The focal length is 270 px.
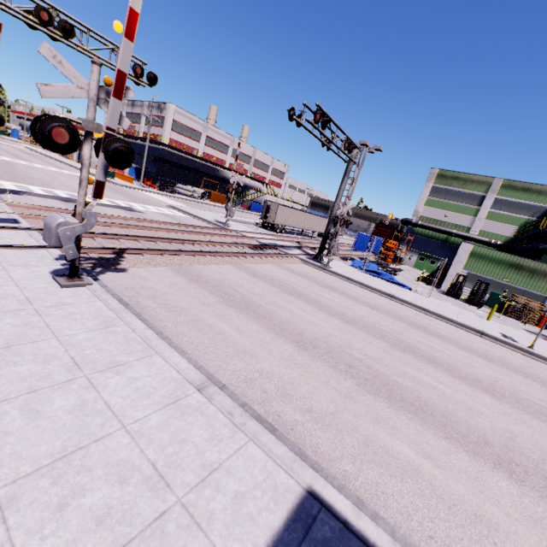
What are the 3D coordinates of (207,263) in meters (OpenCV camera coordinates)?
(-3.21, -0.48, 13.26)

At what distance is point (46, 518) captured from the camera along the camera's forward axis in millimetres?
2604

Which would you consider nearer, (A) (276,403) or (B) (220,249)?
(A) (276,403)

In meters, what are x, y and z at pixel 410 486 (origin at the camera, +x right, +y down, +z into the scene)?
(2.22, 3.45, 4.43)

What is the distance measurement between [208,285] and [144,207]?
60.9 feet

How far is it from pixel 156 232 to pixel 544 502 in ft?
57.4

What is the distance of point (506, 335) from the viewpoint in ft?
51.7

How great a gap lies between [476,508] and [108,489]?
5.44 metres

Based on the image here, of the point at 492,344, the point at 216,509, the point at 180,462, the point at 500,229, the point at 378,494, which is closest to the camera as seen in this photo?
the point at 216,509

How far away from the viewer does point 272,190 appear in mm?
76125

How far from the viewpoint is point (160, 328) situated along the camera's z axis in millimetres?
6742

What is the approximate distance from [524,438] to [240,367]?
7.17 metres

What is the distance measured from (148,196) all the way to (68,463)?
36.9m

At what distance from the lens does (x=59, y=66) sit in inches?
220

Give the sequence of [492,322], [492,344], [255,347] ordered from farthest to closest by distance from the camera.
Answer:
1. [492,322]
2. [492,344]
3. [255,347]

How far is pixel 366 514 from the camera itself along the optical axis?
371 centimetres

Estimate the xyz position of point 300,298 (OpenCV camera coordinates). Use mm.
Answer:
(1204, 1128, 12234)

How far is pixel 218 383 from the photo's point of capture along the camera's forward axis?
17.6 ft

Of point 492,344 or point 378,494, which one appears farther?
point 492,344

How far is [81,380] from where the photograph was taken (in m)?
4.24

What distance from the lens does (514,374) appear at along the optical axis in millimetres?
10719

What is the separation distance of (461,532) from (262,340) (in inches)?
201

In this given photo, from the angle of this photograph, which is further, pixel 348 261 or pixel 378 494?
pixel 348 261
